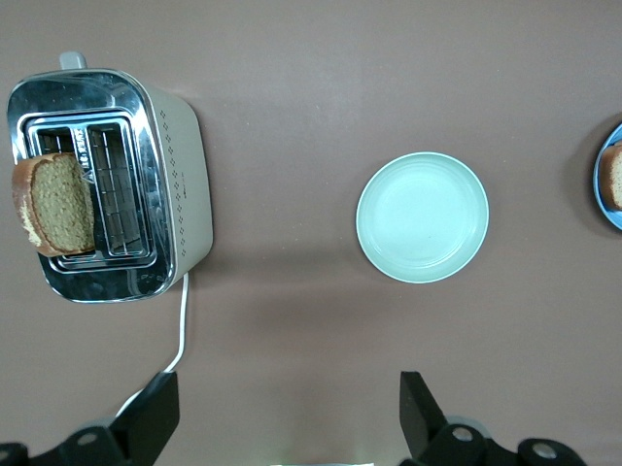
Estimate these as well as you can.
- Would you say my fingertips are to the right of the bread slice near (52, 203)?
[A] No
[B] Yes
- [B] Yes
- Approaching the toaster: gripper up or down in frame?
[A] down
[B] up
- [B] up
- Is the toaster right or left of the gripper's fingertips from this viewpoint?
[A] right
[B] left
- [B] left
